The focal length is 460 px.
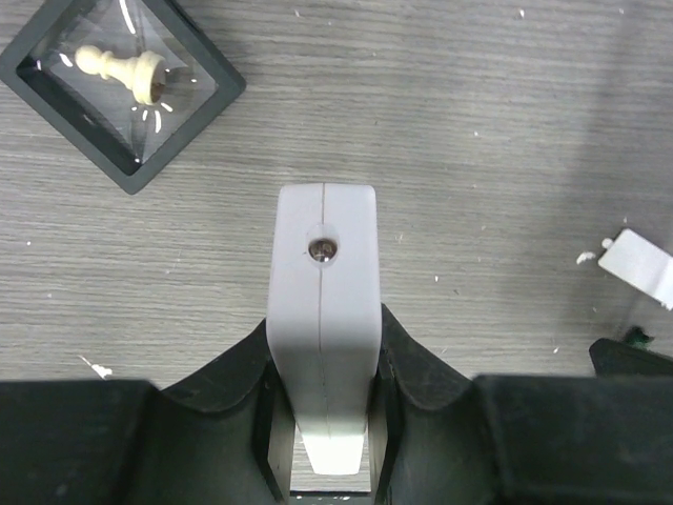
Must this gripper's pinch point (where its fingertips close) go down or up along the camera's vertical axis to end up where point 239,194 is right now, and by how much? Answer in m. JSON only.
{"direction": "up", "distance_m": 0.047}

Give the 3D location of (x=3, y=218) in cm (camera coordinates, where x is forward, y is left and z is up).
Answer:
(21.9, 16.1, 1.7)

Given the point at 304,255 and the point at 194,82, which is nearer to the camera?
the point at 304,255

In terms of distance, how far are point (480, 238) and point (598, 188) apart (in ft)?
0.212

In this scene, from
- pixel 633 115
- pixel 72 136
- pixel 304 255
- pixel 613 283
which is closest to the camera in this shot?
pixel 304 255

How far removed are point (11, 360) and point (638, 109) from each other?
13.98 inches

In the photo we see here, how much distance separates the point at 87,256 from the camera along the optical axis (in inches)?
9.05

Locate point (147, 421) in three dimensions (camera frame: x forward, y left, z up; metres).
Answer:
(0.039, 0.016, -0.015)

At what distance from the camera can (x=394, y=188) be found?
0.224m

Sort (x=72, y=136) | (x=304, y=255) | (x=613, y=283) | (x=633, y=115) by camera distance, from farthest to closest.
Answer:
(x=613, y=283) → (x=633, y=115) → (x=72, y=136) → (x=304, y=255)

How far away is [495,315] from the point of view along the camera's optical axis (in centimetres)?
26.1

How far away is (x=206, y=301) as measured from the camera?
0.805 feet

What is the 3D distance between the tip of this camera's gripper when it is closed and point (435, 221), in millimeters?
106

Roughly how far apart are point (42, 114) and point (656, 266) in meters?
0.311

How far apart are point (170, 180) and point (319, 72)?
86mm

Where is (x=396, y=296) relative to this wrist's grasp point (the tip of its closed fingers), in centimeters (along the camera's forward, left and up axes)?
(10.2, -3.6, -0.5)

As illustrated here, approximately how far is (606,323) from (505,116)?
0.476ft

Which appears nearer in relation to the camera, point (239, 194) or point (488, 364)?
point (239, 194)

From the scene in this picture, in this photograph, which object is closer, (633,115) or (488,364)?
(633,115)

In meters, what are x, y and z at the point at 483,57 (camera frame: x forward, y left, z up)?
(0.201, -0.065, 0.087)

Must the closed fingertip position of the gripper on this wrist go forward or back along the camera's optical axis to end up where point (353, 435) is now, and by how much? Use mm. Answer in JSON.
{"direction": "back", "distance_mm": 22}

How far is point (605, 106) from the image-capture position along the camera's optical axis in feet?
0.700

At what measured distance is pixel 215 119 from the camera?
20.5 centimetres

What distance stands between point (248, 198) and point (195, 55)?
6.9 centimetres

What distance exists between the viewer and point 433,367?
8.8 cm

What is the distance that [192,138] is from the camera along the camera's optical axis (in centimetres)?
19.3

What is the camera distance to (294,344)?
0.084 m
